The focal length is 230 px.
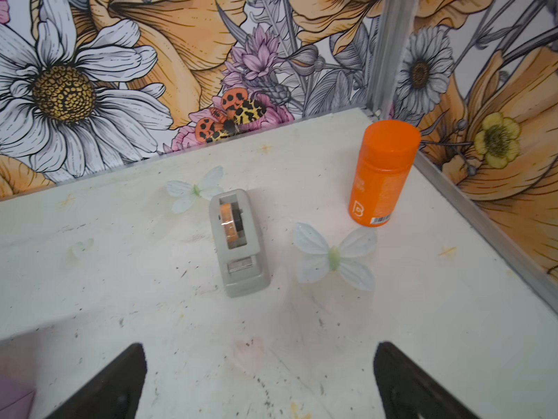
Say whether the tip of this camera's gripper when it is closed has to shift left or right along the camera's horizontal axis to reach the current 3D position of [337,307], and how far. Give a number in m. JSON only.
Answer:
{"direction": "right", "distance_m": 0.070}

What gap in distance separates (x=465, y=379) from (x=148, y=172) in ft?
1.663

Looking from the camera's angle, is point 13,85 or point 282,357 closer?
point 282,357

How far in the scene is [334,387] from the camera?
0.206m

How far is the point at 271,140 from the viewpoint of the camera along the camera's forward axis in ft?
1.481

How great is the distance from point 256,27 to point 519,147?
1.295ft

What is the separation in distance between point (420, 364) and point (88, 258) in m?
0.422

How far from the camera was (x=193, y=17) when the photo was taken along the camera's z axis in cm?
36.3

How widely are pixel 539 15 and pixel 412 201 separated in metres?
0.201

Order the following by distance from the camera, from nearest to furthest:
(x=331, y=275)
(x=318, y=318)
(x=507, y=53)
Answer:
(x=318, y=318), (x=331, y=275), (x=507, y=53)

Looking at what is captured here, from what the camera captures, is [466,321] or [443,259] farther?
[443,259]

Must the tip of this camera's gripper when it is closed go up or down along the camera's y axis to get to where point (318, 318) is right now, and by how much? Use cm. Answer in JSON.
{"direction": "down", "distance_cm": 5.1}

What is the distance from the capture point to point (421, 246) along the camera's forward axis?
11.32 inches

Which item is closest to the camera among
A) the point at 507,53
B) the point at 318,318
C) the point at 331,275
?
the point at 318,318

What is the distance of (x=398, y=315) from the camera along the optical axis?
241 mm

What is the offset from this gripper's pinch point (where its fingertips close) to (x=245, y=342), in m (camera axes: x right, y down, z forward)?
(-0.026, 0.073, 0.142)

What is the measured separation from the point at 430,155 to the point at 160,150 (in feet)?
1.710

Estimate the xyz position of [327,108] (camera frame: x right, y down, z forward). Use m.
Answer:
(0.102, -0.203, 0.530)

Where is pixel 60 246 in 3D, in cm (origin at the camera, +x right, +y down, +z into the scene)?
(-34.3, 5.4, 33.7)

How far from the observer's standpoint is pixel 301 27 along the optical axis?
1.362 feet

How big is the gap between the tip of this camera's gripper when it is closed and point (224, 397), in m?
0.162

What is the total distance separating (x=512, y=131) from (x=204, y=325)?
1.382ft

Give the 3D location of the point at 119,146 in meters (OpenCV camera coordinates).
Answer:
(-0.327, -0.119, 0.459)

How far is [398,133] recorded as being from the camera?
0.246 meters

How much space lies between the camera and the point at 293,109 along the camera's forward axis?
513mm

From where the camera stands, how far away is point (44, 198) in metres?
0.415
